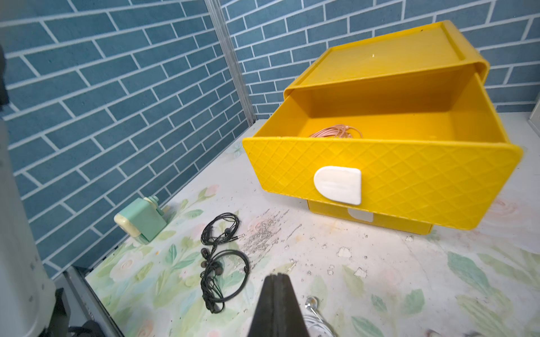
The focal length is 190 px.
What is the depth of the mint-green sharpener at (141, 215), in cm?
40.8
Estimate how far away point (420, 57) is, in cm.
20.9
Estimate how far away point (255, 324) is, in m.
0.06
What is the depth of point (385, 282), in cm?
25.7
